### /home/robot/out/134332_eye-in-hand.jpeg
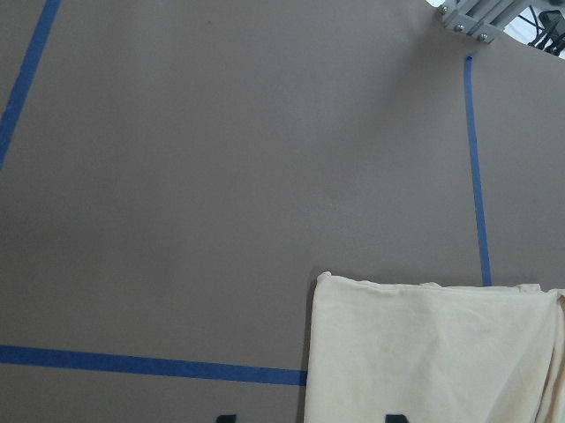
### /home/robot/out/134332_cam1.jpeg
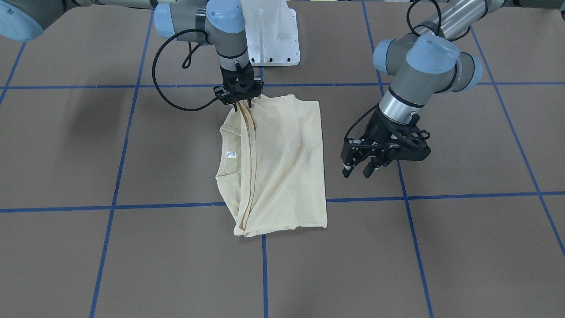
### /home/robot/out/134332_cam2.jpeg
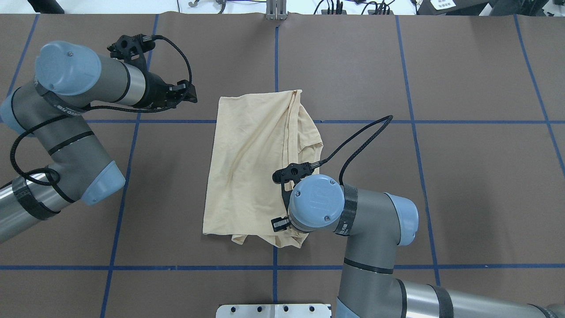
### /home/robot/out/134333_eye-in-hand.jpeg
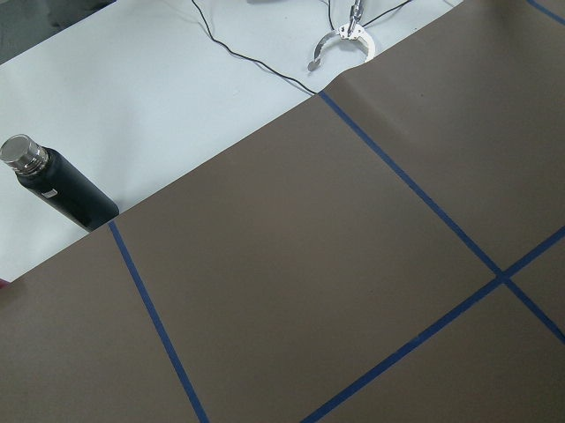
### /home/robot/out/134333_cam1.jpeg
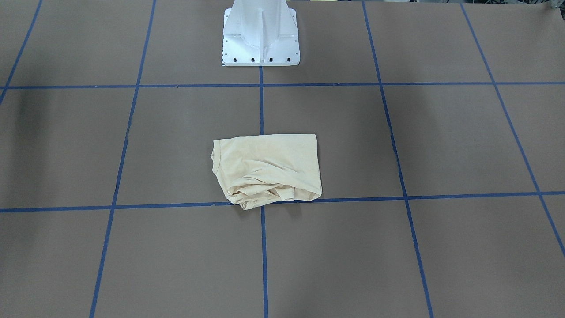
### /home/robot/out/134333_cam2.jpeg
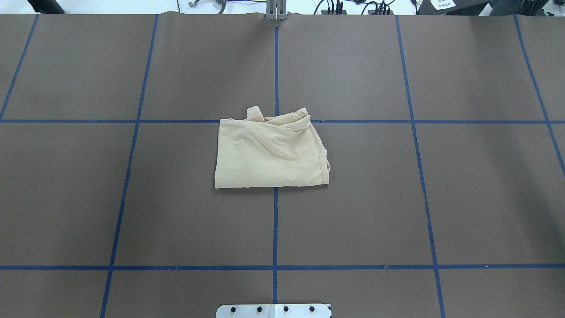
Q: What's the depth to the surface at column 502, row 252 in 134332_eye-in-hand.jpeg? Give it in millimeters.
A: I'd say 384 millimeters.
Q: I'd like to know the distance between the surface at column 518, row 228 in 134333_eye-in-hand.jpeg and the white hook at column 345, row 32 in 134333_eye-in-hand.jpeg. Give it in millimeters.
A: Close to 552 millimeters.
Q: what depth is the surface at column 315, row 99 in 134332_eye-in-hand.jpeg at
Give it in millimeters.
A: That's 371 millimeters.
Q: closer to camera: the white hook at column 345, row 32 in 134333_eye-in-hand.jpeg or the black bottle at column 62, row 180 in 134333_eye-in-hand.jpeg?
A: It's the black bottle.
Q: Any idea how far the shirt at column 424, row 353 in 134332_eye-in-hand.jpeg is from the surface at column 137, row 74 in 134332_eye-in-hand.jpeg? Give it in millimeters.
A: ~312 millimeters
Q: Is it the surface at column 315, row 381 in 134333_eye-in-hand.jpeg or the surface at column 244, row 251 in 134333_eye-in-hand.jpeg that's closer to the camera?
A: The surface at column 315, row 381 in 134333_eye-in-hand.jpeg is nearer.
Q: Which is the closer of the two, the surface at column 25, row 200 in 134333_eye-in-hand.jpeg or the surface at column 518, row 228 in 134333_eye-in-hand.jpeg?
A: The surface at column 518, row 228 in 134333_eye-in-hand.jpeg is closest.
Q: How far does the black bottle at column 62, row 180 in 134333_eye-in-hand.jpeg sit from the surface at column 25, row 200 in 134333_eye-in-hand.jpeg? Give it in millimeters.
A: Roughly 244 millimeters in a straight line.
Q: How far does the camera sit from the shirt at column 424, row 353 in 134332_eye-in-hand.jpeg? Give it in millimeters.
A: Close to 317 millimeters.
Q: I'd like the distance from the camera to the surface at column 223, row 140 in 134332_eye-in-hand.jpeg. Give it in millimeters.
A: About 328 millimeters.
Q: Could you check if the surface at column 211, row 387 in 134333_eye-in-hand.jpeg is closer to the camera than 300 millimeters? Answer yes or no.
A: No.
